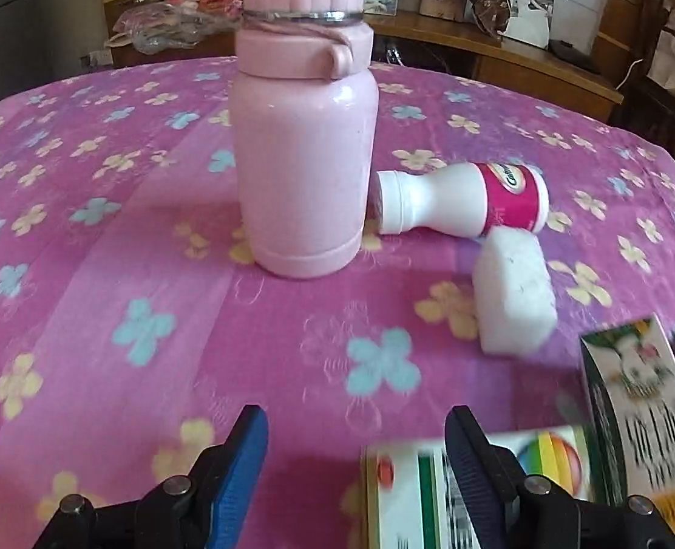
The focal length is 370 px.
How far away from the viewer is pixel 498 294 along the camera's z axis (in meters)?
0.16

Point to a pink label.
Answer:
(512, 201)

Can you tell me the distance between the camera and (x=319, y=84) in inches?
5.13

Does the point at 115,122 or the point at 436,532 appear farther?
the point at 115,122

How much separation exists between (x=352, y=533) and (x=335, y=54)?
7.16 inches

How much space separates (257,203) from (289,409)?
0.10m

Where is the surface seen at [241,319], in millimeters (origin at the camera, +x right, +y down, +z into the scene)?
(-50, 22, 188)

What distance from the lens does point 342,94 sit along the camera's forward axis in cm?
13.6

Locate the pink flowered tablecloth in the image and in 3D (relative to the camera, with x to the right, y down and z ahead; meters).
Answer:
[51,278], at (-0.197, -0.004, 0.203)

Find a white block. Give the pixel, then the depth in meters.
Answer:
(516,290), 0.158 meters

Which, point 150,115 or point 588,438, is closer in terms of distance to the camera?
point 588,438

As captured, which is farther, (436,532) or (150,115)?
(150,115)

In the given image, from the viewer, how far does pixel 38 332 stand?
0.571 ft

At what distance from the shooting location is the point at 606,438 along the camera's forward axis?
0.12 metres

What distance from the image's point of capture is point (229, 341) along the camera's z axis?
7.03 inches

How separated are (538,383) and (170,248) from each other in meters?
0.23

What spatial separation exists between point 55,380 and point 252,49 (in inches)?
7.45

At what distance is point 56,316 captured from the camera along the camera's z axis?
0.599 ft

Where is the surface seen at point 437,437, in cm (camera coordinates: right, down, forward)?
(4.4, 7.2, 15.0)

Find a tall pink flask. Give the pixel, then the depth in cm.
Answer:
[303,126], 14.0 cm

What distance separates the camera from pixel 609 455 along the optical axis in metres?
0.11
